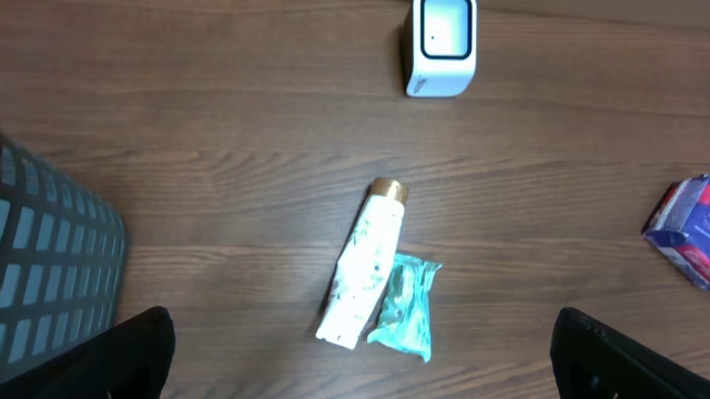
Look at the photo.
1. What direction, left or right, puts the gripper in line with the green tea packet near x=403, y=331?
Right
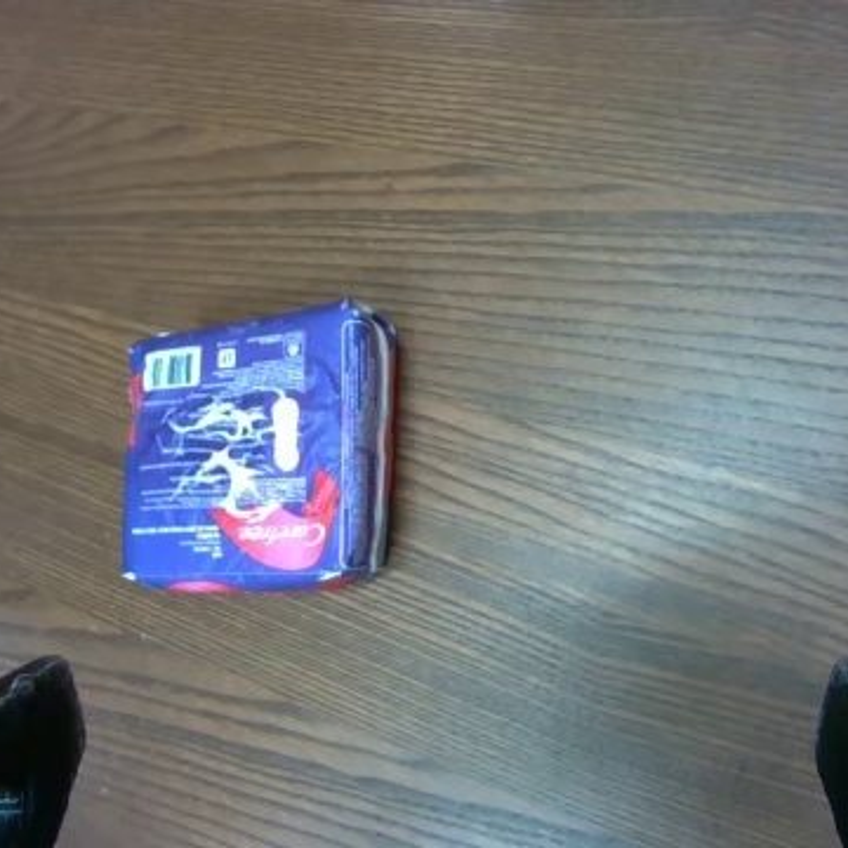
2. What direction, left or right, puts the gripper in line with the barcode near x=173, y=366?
Left
